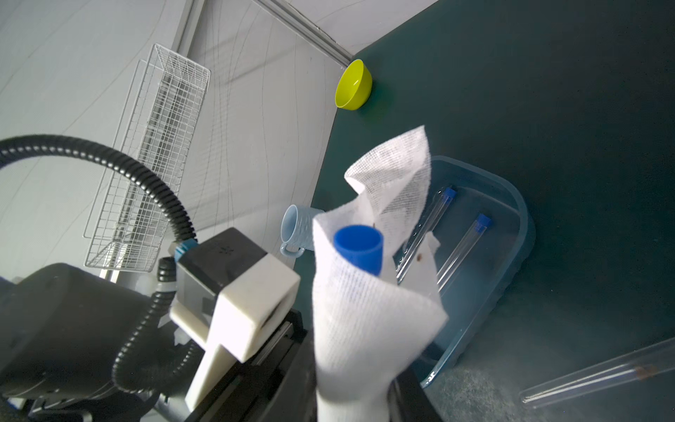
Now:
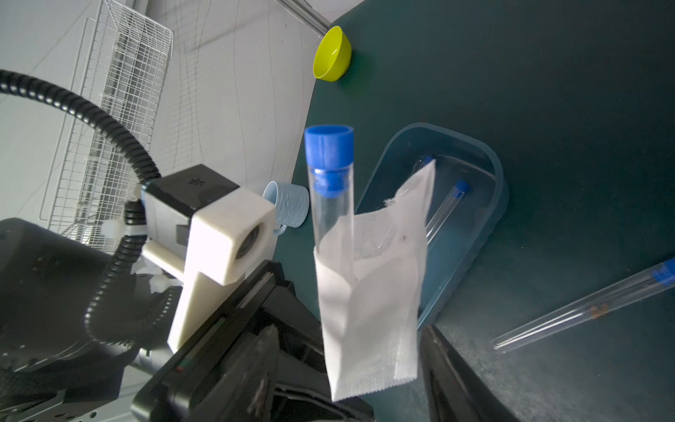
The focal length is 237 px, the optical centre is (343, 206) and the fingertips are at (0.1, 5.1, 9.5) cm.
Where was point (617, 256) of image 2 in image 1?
[661, 309]
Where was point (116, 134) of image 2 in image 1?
[154, 187]
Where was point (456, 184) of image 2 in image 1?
[478, 218]
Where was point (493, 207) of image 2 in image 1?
[518, 248]
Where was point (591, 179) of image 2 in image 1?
[627, 221]
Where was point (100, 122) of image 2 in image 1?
[140, 176]
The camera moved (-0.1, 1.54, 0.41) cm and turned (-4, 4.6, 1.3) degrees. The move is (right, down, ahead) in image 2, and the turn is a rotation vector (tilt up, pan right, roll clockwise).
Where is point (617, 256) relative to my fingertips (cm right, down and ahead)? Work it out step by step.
Match in image 1: (661, 309)
Lens distortion: small, but non-square pixels can throw off triangulation
Depth ≈ 19.7 cm
Right of the camera ≈ 22.8 cm
Down from the camera ≈ 3.9 cm
From the fingertips = (right, down, depth) − fingertips = (22.8, 3.9, 19.7) − (0.1, 5.1, 9.5) = (22.7, -1.2, 10.2) cm
Between the fingers? no
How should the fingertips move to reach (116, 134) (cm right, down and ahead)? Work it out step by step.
Match in image 1: (154, 187)
Lens distortion: small, but non-square pixels can throw off triangulation
Depth ≈ 11.9 cm
Right of the camera ≈ -11.5 cm
Down from the camera ≈ -3.4 cm
From the fingertips = (right, down, depth) − fingertips = (-11.5, -3.4, 11.9) − (0.1, 5.1, 9.5) = (-11.6, -8.5, 2.4) cm
Between the fingers? no
